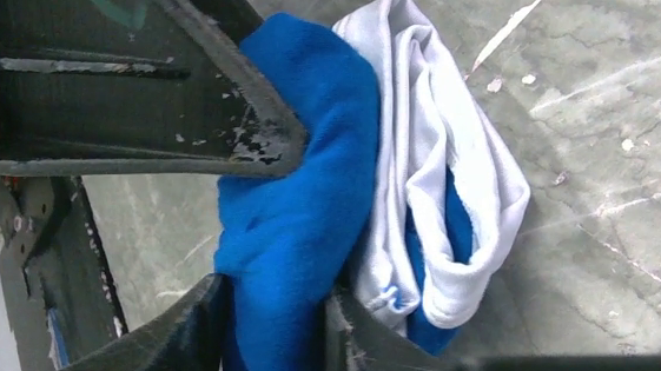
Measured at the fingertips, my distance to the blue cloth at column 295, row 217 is 3.5 cm.
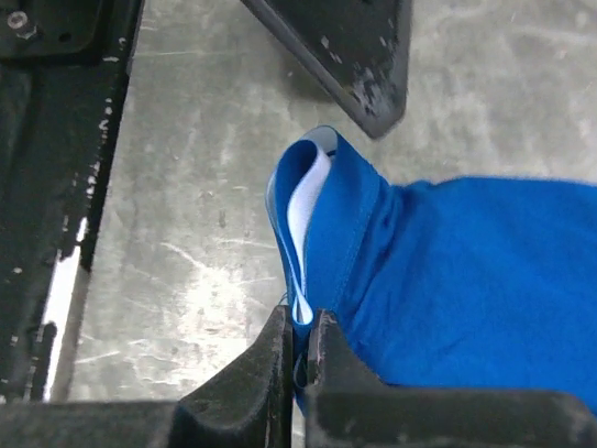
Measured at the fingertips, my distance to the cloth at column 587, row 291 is 9.8 cm.
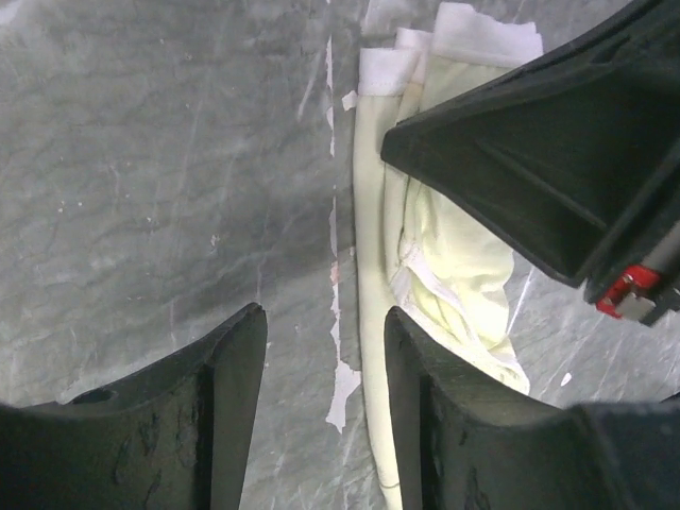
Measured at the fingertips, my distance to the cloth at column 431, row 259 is 6.9 cm.
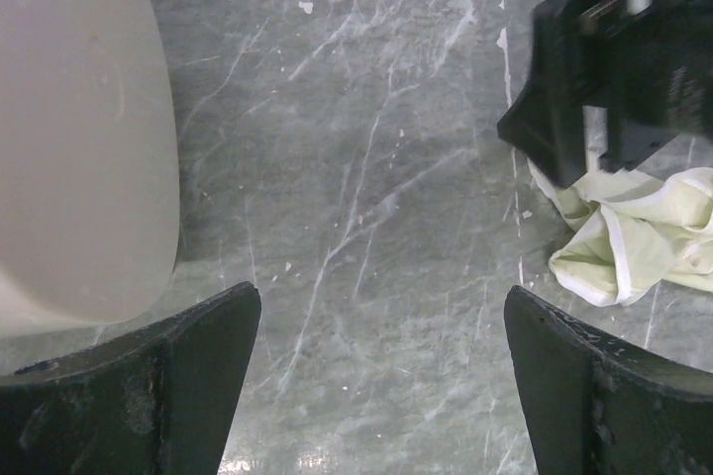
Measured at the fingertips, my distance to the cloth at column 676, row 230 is 33.1 cm.
